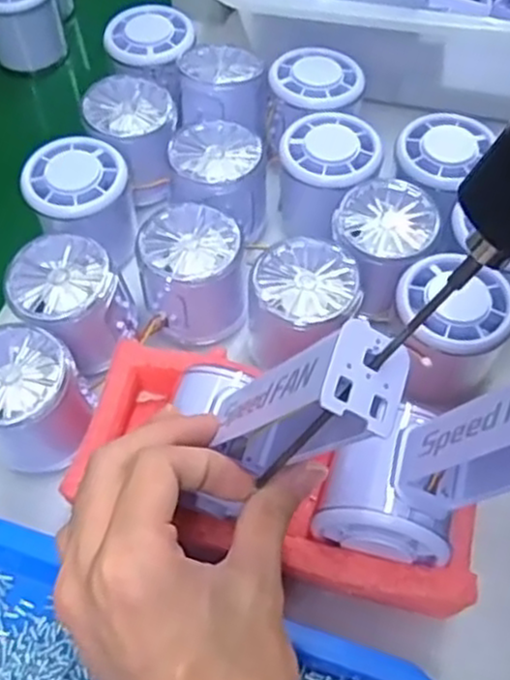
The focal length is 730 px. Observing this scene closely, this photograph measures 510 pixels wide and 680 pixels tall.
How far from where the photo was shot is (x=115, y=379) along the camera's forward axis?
34.4cm

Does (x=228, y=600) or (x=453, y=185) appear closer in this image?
(x=228, y=600)

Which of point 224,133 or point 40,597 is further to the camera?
point 224,133

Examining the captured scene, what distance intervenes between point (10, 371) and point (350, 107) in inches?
9.81

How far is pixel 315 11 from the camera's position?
441 mm

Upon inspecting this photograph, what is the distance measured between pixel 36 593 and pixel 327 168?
0.858ft

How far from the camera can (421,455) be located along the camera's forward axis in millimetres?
283

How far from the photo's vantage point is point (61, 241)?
380 millimetres

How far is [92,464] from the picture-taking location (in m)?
0.26

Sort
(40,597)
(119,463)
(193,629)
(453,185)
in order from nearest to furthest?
1. (193,629)
2. (119,463)
3. (40,597)
4. (453,185)

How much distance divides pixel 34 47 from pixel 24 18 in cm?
2.4

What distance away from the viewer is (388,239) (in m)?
0.38

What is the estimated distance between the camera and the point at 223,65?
462 millimetres

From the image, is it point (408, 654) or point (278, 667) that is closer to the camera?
point (278, 667)

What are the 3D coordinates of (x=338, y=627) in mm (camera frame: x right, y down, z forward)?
(38, 131, 326)

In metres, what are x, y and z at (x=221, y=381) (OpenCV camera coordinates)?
(-0.015, 0.018, 0.315)

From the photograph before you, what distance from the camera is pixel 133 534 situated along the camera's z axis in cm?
22.6

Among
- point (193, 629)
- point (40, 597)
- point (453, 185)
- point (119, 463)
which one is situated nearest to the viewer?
point (193, 629)

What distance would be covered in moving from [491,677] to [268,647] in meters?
0.14

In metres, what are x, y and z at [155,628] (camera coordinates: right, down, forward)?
(-0.030, 0.088, 0.217)

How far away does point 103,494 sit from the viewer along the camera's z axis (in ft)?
0.82

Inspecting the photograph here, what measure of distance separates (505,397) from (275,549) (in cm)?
9.8

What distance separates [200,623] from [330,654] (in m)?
0.09
